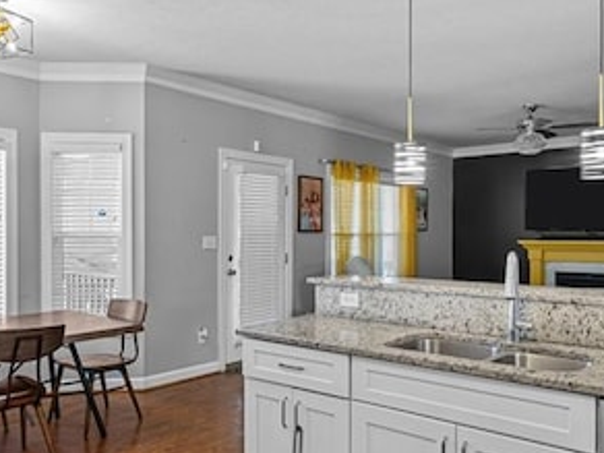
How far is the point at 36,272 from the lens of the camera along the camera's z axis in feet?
15.7

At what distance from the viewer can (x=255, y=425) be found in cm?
276

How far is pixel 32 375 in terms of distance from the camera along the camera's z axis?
15.4 feet

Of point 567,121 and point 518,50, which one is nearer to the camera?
point 518,50

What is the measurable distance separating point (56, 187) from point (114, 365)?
1651mm

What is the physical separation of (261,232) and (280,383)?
3381 millimetres

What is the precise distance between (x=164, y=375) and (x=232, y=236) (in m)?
1.39

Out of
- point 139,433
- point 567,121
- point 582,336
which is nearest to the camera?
point 582,336

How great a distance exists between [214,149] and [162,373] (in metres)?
1.97

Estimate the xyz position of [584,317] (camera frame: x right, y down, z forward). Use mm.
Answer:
(1122, 365, 2488)

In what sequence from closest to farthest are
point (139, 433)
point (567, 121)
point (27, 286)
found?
point (139, 433) < point (27, 286) < point (567, 121)

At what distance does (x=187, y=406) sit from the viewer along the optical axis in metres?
4.47

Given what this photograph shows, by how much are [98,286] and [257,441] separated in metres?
2.60

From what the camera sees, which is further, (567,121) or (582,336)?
(567,121)

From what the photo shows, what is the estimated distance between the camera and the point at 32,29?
3.98 meters

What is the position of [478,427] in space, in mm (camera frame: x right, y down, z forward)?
(591, 675, 2079)

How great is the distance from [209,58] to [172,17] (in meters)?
0.91

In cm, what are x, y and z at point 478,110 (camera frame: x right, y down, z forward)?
(186, -122, 659)

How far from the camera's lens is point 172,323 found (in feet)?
16.8

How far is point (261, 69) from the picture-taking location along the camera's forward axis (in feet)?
16.4

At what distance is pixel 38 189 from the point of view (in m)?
4.81

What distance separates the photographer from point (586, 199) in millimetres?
8148

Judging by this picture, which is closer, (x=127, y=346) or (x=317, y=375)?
(x=317, y=375)
